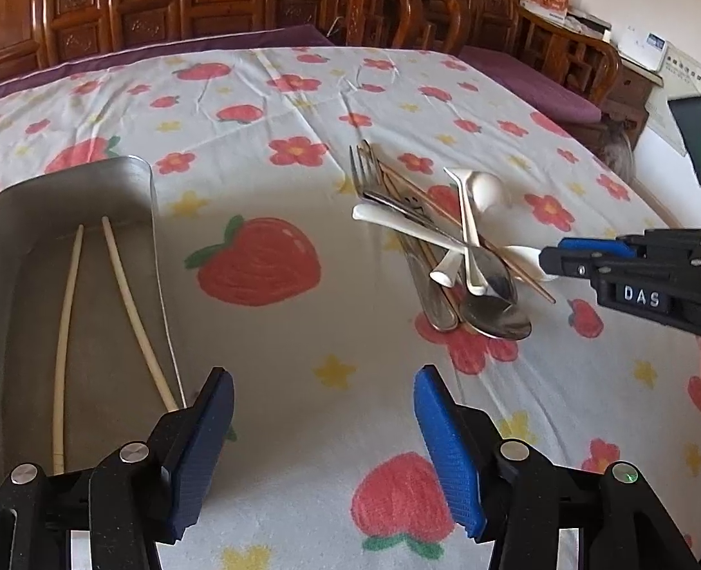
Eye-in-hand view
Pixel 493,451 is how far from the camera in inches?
3.1 inches.

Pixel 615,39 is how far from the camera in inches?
50.1 inches.

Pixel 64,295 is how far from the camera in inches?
7.9 inches.

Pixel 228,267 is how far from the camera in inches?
9.4 inches.

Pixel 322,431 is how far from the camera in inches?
7.1 inches.

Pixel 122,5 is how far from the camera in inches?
32.0 inches.

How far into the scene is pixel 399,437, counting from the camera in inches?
7.2 inches.

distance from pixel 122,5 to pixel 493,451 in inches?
52.5 inches.

